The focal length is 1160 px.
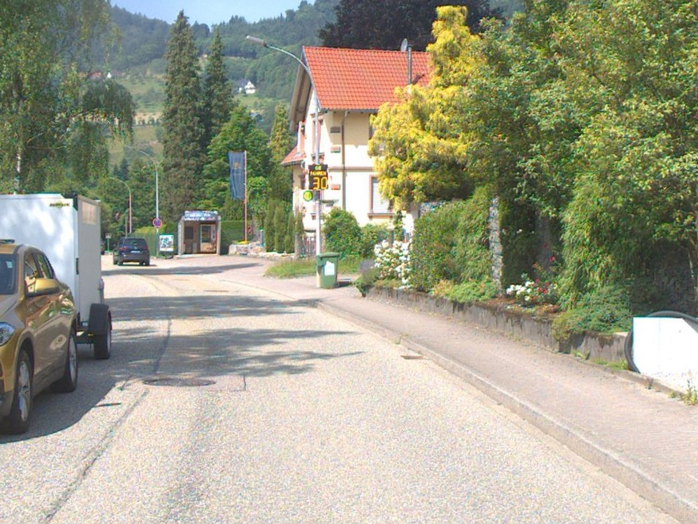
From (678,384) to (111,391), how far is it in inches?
223

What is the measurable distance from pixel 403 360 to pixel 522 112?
12.7 feet

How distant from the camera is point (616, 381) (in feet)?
38.7

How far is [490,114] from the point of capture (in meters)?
17.6

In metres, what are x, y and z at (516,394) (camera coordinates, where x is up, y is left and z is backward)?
(-1.21, -1.60, -11.22)

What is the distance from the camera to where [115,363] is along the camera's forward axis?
14.9 m

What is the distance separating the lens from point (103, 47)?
157 feet

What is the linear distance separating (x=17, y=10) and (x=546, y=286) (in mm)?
12641

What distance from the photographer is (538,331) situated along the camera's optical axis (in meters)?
16.0

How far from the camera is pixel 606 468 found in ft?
27.1

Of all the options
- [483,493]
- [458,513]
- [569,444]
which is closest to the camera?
[458,513]

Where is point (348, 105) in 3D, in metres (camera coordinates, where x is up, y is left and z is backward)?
(8.02, 0.03, -62.66)

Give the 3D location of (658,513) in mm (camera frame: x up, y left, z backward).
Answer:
(-1410, -1819, -6934)

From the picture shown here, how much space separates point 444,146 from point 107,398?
52.0 feet

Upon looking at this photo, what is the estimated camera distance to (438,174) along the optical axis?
26778 millimetres

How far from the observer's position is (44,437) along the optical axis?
30.2ft

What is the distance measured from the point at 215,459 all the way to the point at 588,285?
808 centimetres

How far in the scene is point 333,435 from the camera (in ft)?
30.9

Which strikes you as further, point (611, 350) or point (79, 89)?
point (79, 89)

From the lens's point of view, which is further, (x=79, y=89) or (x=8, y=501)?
(x=79, y=89)

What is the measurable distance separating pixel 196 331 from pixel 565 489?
13.1 meters

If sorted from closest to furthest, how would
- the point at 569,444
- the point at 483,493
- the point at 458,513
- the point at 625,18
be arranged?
1. the point at 458,513
2. the point at 483,493
3. the point at 569,444
4. the point at 625,18

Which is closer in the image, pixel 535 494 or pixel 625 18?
pixel 535 494
